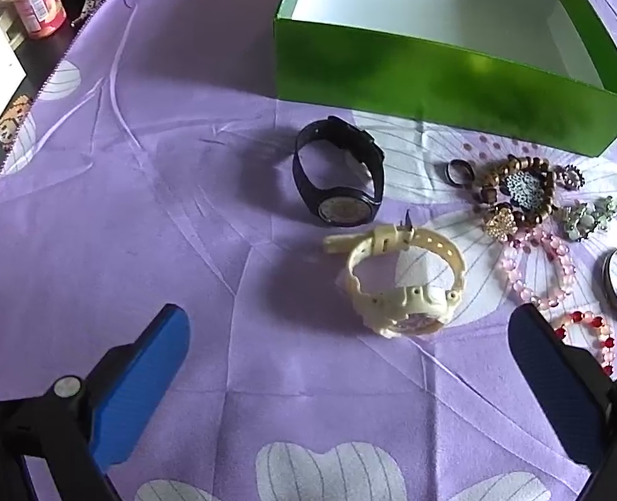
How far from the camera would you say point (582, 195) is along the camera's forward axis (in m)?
0.25

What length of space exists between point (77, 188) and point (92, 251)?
0.169 ft

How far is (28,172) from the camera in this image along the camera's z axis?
23.8cm

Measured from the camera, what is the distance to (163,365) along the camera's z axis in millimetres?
99

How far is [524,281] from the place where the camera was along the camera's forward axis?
22.1cm

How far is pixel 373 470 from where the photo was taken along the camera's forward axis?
0.18 meters

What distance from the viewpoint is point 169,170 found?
0.24 m

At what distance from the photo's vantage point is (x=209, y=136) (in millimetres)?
251

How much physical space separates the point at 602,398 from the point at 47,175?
322 millimetres

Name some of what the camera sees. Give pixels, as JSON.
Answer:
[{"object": "cream watch", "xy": [401, 277]}]

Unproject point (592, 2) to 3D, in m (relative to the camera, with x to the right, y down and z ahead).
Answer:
(0.422, -0.360, 0.371)

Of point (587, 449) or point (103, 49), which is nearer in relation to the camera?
point (587, 449)

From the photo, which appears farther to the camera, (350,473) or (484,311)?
(484,311)

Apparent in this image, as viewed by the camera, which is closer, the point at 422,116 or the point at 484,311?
the point at 484,311

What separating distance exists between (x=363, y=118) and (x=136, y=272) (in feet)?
0.61

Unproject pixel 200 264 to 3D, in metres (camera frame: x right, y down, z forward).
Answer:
(-0.063, 0.009, 0.220)

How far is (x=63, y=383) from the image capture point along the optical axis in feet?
0.24

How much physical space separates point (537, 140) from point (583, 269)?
0.351 feet
